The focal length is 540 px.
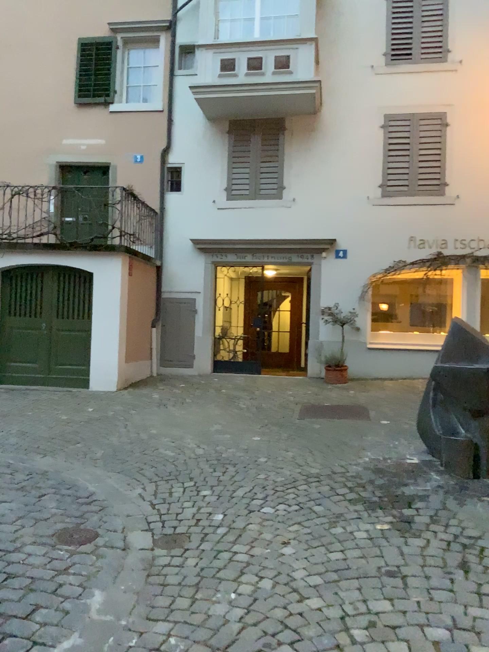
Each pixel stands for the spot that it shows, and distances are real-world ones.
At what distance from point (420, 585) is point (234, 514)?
135 centimetres

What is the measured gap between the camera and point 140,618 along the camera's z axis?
7.90ft

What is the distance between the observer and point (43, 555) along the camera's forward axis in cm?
296

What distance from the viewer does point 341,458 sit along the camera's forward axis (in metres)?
4.62

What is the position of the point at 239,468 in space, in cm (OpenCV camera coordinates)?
(-3, 126, 455)

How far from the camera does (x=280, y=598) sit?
252 centimetres

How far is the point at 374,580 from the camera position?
2.63m

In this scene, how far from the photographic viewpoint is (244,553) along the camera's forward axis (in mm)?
3016

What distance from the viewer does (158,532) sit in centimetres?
335

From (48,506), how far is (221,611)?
177cm

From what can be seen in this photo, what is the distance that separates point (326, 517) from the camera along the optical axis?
3.43 meters

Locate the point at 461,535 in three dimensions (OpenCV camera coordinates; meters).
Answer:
(1.24, 1.24, 3.10)

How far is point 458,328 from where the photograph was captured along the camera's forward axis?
4680 mm

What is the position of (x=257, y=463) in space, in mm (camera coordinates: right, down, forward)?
(118, 1244, 4656)

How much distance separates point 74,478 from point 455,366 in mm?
3128
